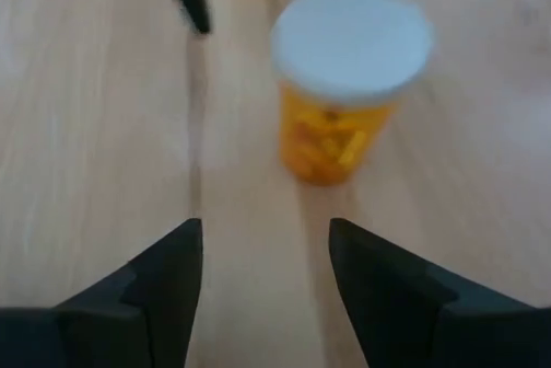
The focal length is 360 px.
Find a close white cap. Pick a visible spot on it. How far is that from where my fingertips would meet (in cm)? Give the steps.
Where the fingertips would meet: pixel (268, 236), depth ≈ 11.0 cm
Close white cap: pixel (353, 38), depth ≈ 10.3 cm
Ahead = object depth − fingertip depth = 10.3 − 11.0 = -0.7 cm
Right of the fingertips ≈ 2.5 cm
Down from the fingertips ≈ -5.9 cm
Distance = √(ahead² + right² + down²) = √((-0.7)² + 2.5² + (-5.9)²) = 6.4 cm
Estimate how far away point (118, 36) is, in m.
0.208
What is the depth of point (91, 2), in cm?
22.5
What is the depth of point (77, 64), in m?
0.201
